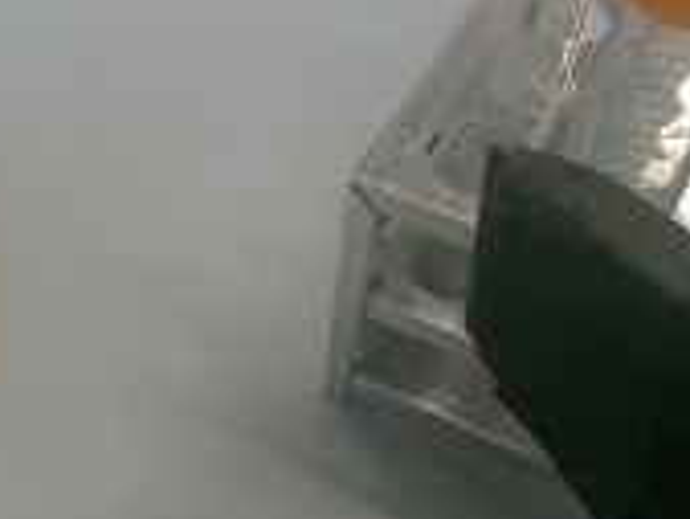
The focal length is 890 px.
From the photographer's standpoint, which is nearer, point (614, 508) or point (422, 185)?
point (614, 508)

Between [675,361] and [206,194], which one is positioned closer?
[675,361]

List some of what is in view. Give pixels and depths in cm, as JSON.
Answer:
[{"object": "metal rack", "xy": [434, 267], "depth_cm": 18.3}]

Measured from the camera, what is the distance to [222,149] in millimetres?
263

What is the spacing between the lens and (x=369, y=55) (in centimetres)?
29.7

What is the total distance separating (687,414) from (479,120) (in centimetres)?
10.0

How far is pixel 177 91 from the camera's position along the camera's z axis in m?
0.28

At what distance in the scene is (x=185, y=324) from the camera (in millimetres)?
222

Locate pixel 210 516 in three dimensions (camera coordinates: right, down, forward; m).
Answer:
(-0.029, 0.056, 0.192)

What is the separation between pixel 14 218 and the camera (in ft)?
0.78

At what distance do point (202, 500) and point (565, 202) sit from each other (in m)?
0.13

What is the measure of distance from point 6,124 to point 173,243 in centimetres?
7.3

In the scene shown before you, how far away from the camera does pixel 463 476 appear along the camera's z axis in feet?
0.68

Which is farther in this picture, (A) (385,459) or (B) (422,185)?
(A) (385,459)

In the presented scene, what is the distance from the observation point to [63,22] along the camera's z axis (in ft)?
0.97

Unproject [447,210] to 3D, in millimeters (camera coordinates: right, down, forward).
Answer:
(16, -8, 158)

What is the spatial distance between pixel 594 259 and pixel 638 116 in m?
0.05

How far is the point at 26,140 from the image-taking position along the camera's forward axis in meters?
0.26
